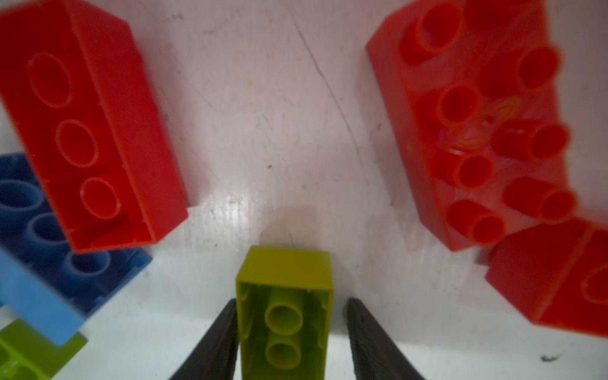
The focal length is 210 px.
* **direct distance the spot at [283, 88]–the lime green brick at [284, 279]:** 0.060 m
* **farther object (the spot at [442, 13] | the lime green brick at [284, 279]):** The lime green brick at [284, 279]
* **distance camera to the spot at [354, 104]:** 0.072 m
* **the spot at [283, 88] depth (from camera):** 0.073 m
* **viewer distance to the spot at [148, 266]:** 0.100 m
